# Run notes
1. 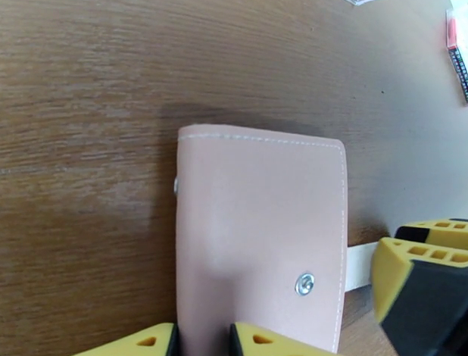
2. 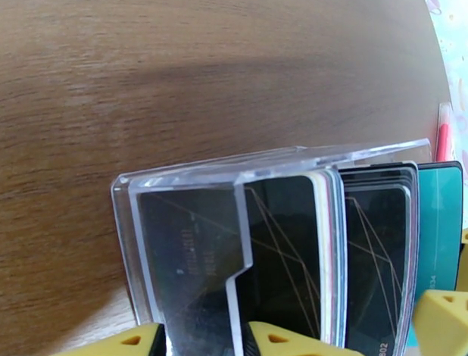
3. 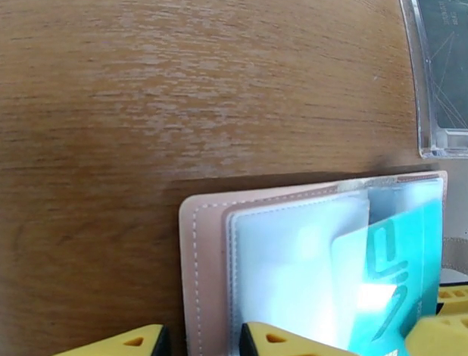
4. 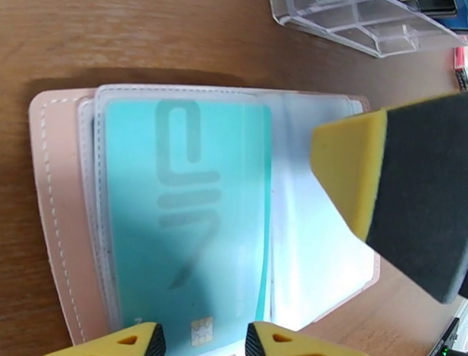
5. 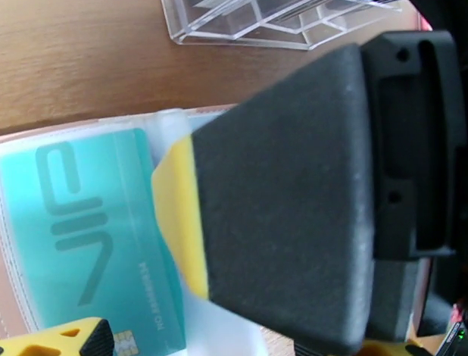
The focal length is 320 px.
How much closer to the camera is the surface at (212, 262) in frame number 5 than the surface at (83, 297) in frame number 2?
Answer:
1.1 inches
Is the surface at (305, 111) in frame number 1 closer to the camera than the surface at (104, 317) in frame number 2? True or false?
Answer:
False
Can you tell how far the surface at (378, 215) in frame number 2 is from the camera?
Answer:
3.5 inches
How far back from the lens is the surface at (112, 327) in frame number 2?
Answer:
3.9 inches
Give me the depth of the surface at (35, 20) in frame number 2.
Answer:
3.2 inches
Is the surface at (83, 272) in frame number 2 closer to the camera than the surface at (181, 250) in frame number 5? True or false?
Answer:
False
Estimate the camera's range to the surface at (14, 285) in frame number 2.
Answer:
3.1 inches
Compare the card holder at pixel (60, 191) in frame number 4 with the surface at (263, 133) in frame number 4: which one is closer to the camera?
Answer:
The card holder at pixel (60, 191) in frame number 4
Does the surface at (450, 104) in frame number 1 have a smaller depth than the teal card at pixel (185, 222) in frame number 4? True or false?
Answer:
False
